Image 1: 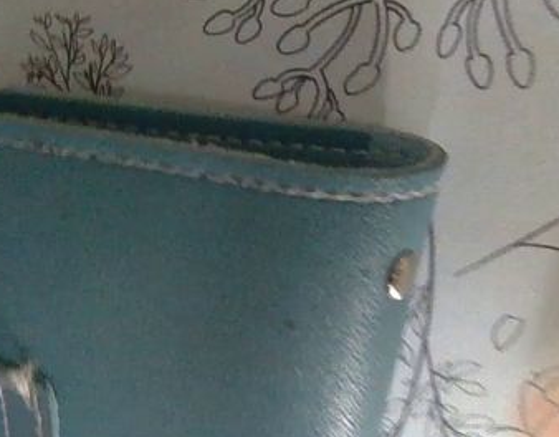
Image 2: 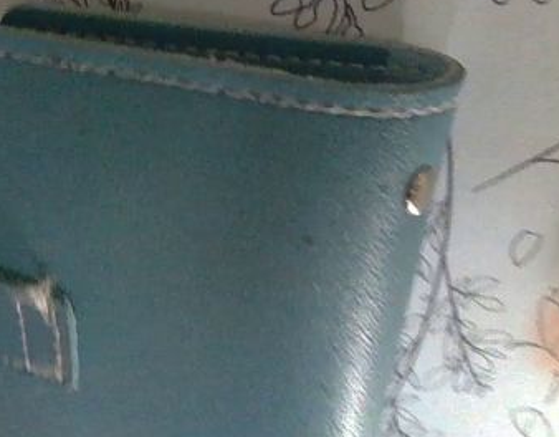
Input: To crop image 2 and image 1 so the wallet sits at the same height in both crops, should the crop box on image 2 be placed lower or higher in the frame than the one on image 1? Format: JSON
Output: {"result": "higher"}
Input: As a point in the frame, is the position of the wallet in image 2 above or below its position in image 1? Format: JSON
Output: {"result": "above"}
